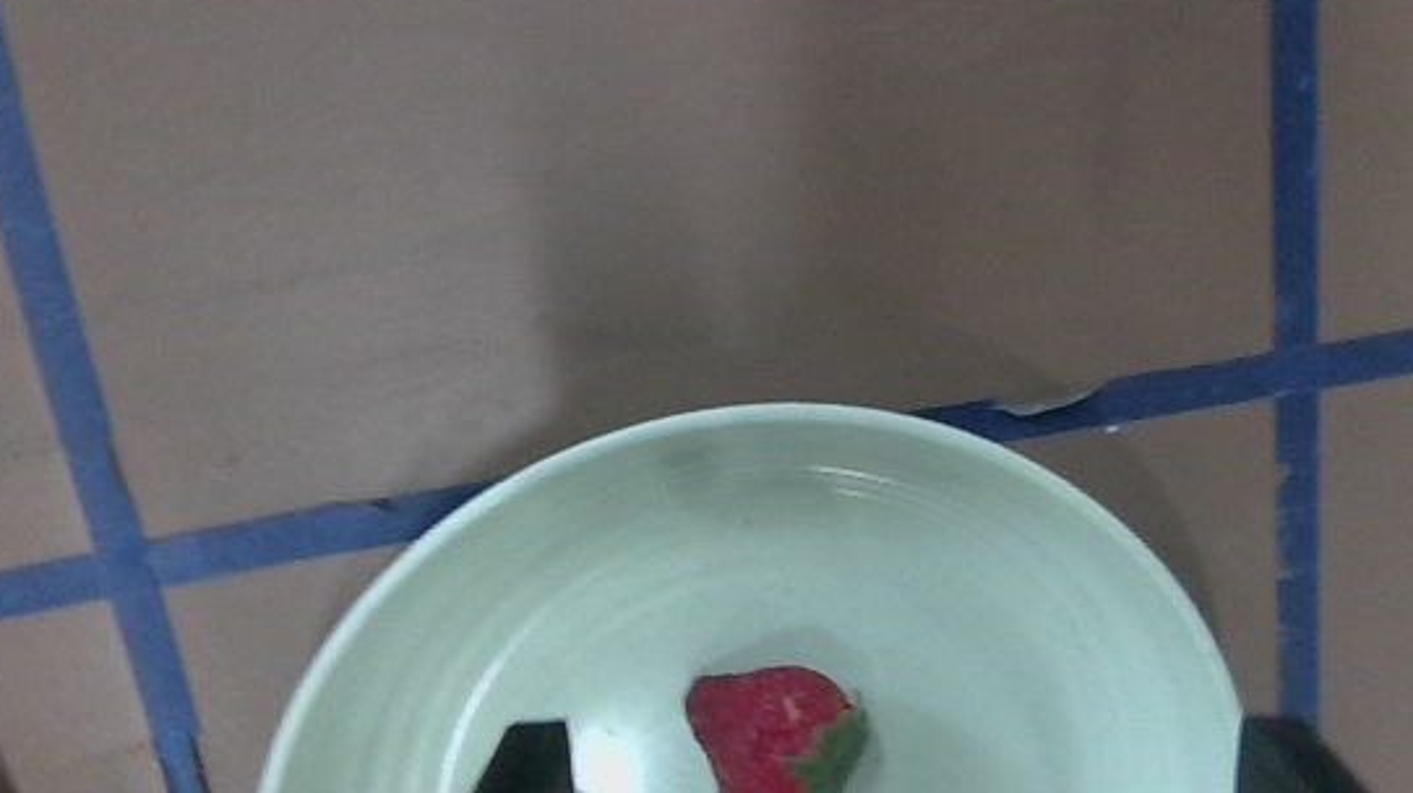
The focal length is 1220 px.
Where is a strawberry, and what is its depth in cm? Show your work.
Location: (780, 734)
Endpoints: (709, 760), (864, 736)
Span in the image = √((864 - 709)² + (760 - 736)²) = 157 px
Physical span ≈ 3.0 cm
Depth = focal length · physical span / span in the image = 1220 · 3.0 / 157 = 23.3 cm
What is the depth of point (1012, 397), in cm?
25.0
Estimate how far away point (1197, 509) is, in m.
0.263
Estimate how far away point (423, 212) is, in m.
0.226
